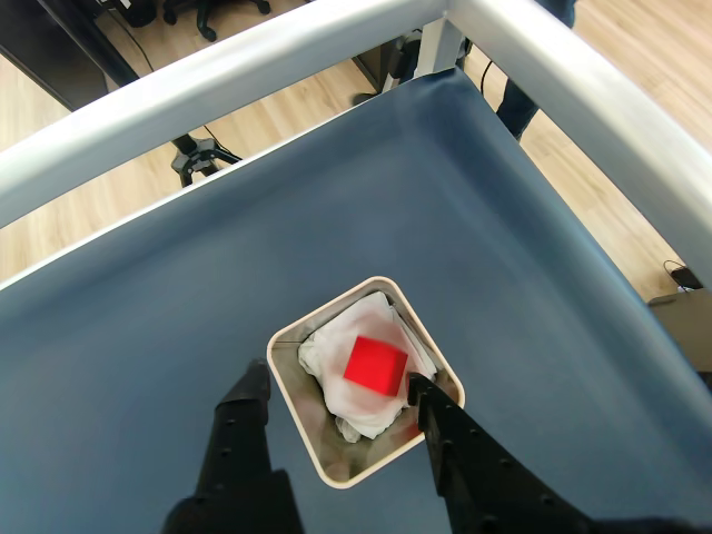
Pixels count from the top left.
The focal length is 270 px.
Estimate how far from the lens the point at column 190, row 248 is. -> 23 centimetres.
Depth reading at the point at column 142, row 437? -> 19 centimetres.
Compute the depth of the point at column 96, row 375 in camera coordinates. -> 21 centimetres.
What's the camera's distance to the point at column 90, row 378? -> 21 centimetres.
